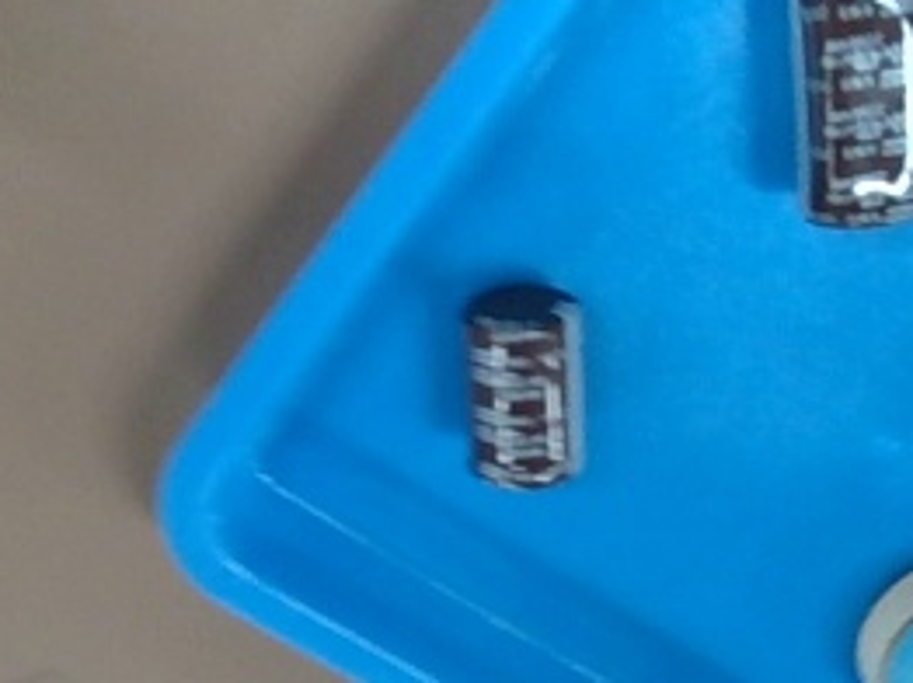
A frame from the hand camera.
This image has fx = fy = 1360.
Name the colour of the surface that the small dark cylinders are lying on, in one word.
Blue
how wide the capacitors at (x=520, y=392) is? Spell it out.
twenty-eight millimetres
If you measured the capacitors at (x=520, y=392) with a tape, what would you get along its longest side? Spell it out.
fifty-two millimetres
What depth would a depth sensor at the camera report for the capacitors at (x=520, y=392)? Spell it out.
three hundred thirty-five millimetres
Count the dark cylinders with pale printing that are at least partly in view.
Two cylinders
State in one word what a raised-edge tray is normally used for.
Holding
